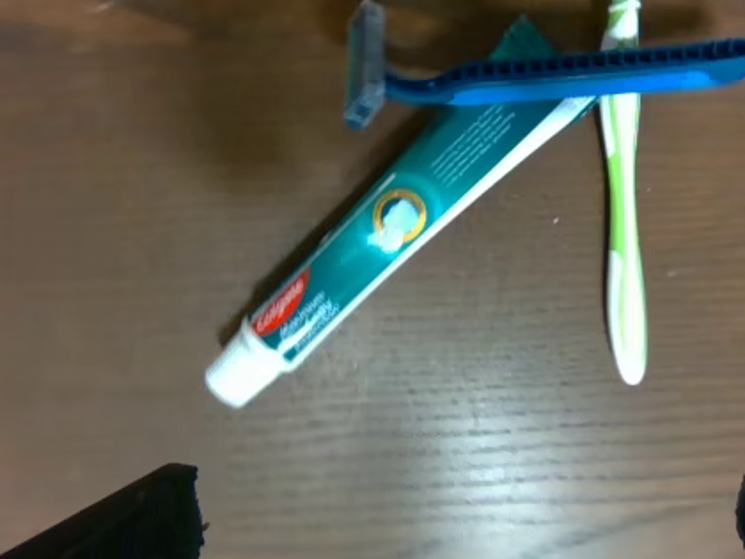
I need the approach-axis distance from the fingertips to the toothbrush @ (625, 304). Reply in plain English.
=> The axial distance from the jaws to the toothbrush @ (625, 304) is 107 mm.
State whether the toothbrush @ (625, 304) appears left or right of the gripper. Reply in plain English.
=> To reach the toothbrush @ (625, 304), the hand has to go right.
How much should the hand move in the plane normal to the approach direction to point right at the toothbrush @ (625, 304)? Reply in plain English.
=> Aligning the claw with the toothbrush @ (625, 304) in the end effector's frame takes 58 mm right and 21 mm down.
